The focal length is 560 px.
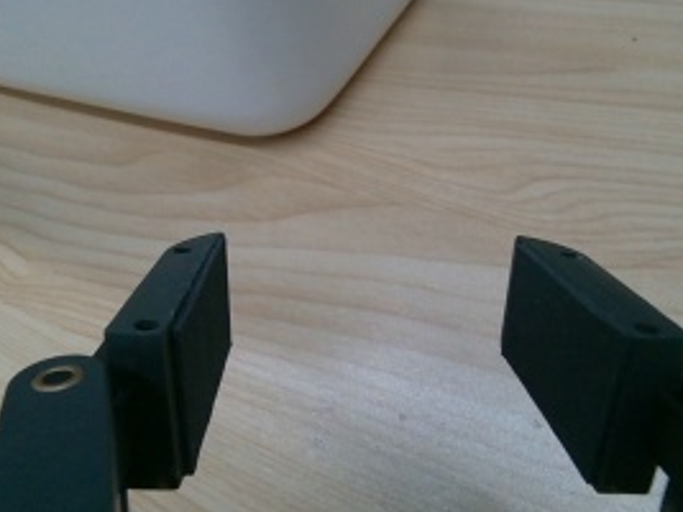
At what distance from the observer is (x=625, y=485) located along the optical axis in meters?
0.08

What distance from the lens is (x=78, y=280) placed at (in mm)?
191

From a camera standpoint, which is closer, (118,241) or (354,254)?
(354,254)

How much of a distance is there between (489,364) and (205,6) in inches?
5.38

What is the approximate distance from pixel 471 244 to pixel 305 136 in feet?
0.28

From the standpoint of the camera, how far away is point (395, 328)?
0.16 m

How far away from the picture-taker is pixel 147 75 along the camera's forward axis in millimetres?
211

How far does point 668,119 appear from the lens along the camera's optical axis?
0.653ft

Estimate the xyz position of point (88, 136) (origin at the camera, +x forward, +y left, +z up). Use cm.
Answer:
(24.5, 11.4, 5.4)

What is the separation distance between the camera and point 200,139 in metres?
0.23

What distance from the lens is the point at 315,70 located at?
0.20 metres

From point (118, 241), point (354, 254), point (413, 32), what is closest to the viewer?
point (354, 254)

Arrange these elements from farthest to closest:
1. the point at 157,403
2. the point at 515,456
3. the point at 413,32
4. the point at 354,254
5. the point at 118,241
1. the point at 413,32
2. the point at 118,241
3. the point at 354,254
4. the point at 515,456
5. the point at 157,403

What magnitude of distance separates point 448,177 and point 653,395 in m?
0.13

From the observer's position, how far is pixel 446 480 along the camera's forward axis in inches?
5.18

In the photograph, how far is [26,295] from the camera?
19.0cm

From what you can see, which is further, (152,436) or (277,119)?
(277,119)

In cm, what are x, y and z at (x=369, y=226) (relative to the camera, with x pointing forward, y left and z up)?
(18.7, -0.9, 1.0)

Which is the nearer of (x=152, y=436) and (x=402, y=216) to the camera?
(x=152, y=436)

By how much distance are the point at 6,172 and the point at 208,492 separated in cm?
18.0

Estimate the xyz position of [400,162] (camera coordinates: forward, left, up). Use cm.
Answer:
(20.4, -2.1, 3.4)

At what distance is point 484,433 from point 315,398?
4.4 centimetres

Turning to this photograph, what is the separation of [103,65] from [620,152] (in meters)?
0.20
